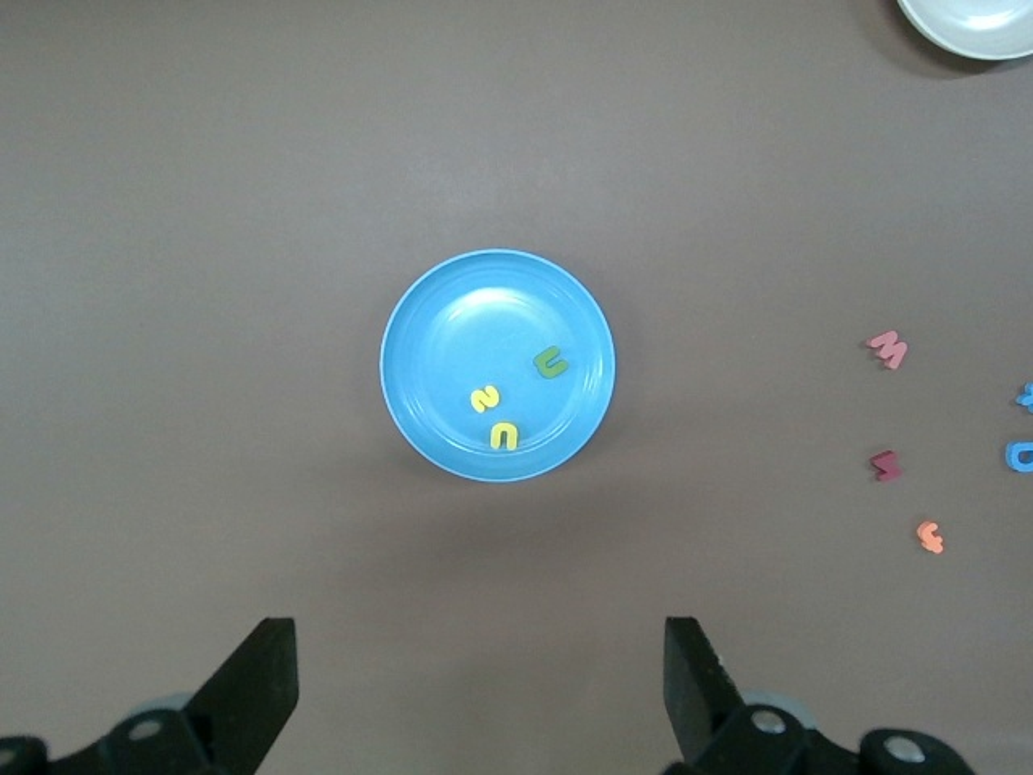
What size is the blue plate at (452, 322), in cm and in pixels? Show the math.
True size ≈ 19.9 cm
Opposite edges: (380, 365), (615, 365)
Size in the image = 615 - 380 = 235 px
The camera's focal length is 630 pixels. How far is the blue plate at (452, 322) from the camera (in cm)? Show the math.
Depth = focal length * true size / size in the image = 630 * 19.9 / 235 = 53.3 cm
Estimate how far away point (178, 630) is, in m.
0.577
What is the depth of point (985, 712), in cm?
62.4
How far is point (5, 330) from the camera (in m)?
0.531
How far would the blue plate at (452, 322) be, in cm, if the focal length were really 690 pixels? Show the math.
Depth = focal length * true size / size in the image = 690 * 19.9 / 235 = 58.4 cm
